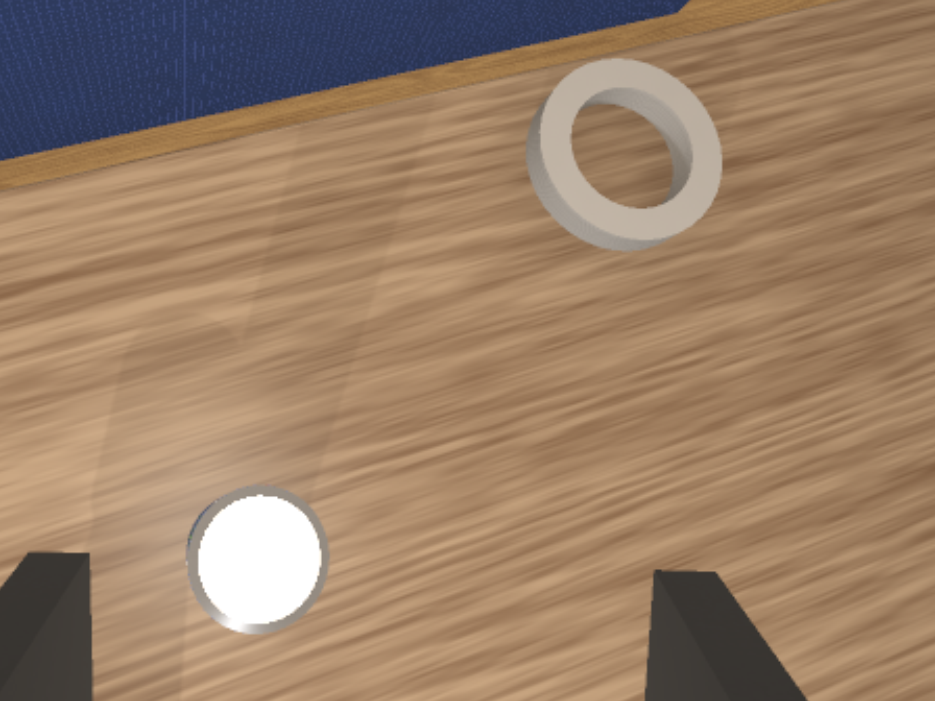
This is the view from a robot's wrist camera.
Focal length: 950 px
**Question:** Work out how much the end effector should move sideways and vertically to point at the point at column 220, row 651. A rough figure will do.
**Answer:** The in-plane displacement between the gripper axis and the point at column 220, row 651 amounts to 77 mm left and 198 mm down.

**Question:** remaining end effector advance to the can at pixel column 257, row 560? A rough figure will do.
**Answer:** Only counting the approach direction, the can at pixel column 257, row 560 is forward of the fingertip plane by 217 mm.

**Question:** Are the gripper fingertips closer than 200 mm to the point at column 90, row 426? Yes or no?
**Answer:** no

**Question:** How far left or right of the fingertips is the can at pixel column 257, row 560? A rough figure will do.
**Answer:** The sideways correction needed to align the end effector with the can at pixel column 257, row 560 is 44 mm left.

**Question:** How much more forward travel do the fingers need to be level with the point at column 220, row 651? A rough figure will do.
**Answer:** The approach depth from the fingertips to the point at column 220, row 651 is about 315 mm.

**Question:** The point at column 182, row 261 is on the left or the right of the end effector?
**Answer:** Compared with the jaws, the point at column 182, row 261 is off to the left.

